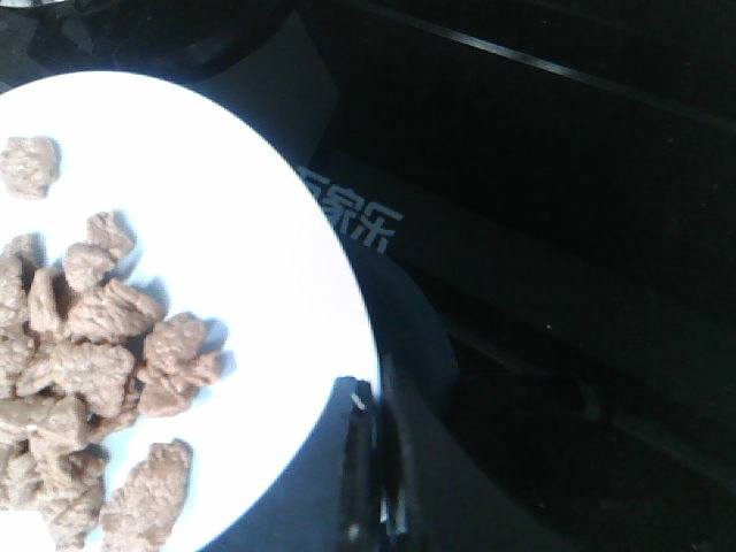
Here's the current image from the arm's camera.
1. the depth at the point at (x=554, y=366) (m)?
Somewhere near 0.165 m.
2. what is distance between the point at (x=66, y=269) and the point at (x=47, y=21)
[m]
Around 0.173 m, point to point.
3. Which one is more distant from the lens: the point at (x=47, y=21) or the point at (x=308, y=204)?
The point at (x=47, y=21).
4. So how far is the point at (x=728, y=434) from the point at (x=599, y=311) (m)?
They're about 0.044 m apart.
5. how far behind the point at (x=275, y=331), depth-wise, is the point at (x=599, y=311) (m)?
Approximately 0.032 m.
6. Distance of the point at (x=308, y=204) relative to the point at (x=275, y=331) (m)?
Around 0.032 m.
